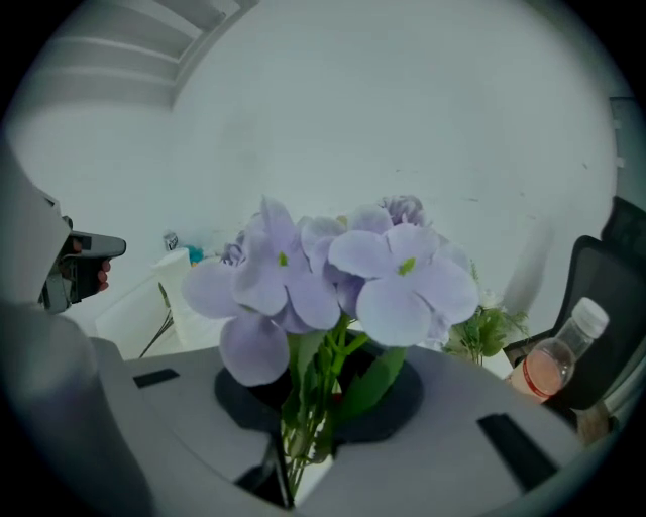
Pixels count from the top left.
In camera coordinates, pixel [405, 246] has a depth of 6.9 centimeters.
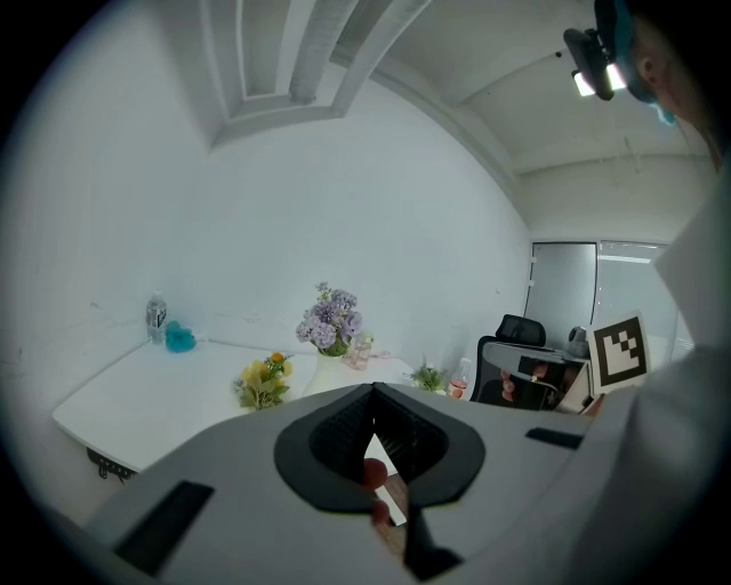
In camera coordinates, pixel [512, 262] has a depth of 158.6 centimeters.
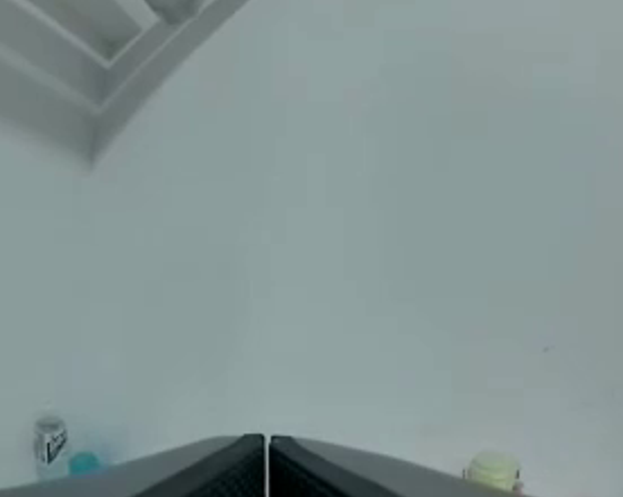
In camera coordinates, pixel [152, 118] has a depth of 79.4 centimeters.
